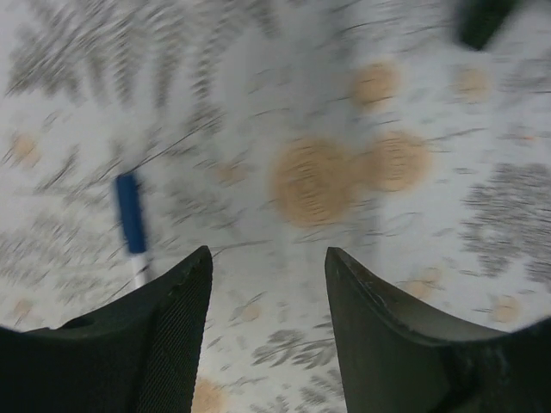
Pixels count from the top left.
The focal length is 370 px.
Prompt: distance camera the surface at [541, 92]
In millimetres, please. No need to be exact.
Response: approximately 175 millimetres

Prompt: For this image, determine the depth of the surface at [278, 20]. In millimetres, please. No need to be exact.
Response: approximately 177 millimetres

Prompt: How far away from the viewer does the surface at [422, 69] sit, in millimetres? No need to be exact.
Response: approximately 176 millimetres

Prompt: is the surface at [431, 239] closer than 110 millimetres to the camera
Response: no

Prompt: Where along the depth axis is the surface at [417, 70], counting from the camera, in millimetres? No need to be exact.
Response: approximately 177 millimetres

Prompt: i need the depth for the surface at [275, 302]
In millimetres, please. No need to be exact.
Response: approximately 200 millimetres

Prompt: how far is it the surface at [417, 70] to the surface at [275, 302]
In millimetres, please. No need to be exact.
Response: approximately 136 millimetres

Prompt: How far does the camera sit from the surface at [186, 111], in millimetres? No need to be exact.
Response: approximately 186 millimetres

